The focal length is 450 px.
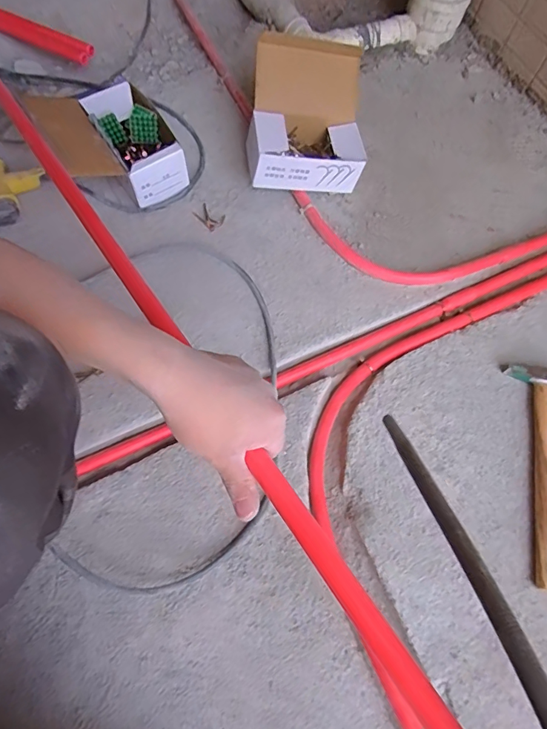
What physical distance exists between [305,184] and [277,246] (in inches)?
4.56

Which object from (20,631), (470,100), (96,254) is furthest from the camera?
(470,100)

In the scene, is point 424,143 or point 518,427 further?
point 424,143

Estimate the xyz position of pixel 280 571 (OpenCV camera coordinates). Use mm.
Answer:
(9, 262, 569)

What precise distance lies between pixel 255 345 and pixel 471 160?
0.557 meters

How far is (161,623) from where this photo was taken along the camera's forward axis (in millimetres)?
538

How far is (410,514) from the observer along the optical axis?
0.603 m

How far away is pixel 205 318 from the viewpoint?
699mm

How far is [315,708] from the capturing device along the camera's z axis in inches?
20.18

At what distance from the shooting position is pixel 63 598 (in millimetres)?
544

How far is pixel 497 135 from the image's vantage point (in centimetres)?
88.4

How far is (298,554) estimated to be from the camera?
0.577 metres

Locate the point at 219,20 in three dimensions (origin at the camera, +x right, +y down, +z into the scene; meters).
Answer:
(-0.113, -0.720, 0.960)

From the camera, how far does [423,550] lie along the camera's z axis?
585 millimetres

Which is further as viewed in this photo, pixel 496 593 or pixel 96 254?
pixel 96 254

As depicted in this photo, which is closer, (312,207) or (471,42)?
(312,207)

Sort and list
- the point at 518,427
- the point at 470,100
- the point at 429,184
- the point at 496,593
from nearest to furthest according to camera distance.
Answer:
the point at 496,593
the point at 518,427
the point at 429,184
the point at 470,100

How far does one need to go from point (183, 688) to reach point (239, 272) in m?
0.570

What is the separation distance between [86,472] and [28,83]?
75.4cm

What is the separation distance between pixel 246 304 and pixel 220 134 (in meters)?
0.370

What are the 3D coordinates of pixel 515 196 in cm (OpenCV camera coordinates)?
(43.9, -30.4, 82.3)

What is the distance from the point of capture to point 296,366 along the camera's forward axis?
27.29 inches

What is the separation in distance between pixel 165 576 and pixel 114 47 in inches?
39.01
